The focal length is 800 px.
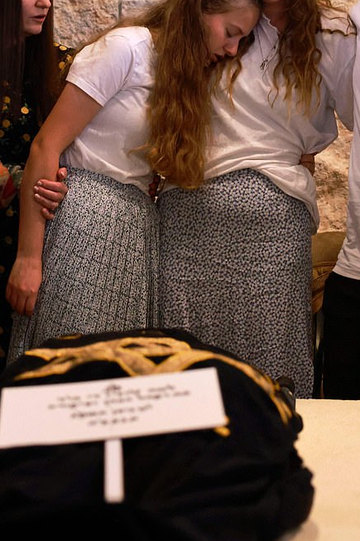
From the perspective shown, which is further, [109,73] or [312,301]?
[312,301]

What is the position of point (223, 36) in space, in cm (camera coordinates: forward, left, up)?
(209, -11, 61)

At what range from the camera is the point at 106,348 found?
1.00 m

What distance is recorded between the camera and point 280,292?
83.9 inches

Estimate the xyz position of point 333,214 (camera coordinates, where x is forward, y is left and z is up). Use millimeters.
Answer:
(3038, -580, 210)

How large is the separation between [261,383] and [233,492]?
0.57 feet

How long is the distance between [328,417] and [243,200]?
81cm

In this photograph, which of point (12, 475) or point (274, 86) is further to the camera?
point (274, 86)

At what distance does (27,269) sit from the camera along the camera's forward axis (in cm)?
204

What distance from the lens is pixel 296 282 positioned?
2.15 m

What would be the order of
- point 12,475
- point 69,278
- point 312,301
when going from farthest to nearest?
point 312,301, point 69,278, point 12,475

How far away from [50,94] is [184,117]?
0.45 metres

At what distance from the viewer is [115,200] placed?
207 cm

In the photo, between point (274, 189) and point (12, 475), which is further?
point (274, 189)

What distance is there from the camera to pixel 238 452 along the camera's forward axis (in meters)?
0.91

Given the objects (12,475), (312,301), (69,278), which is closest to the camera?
(12,475)

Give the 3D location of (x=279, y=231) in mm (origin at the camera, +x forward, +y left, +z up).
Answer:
(2120, -262, 103)

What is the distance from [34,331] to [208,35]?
89 cm

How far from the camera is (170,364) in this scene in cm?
97

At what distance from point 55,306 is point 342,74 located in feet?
3.21

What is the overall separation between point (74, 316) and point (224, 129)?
638 millimetres

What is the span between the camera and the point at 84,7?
305 cm

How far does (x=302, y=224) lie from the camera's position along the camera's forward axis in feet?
7.08
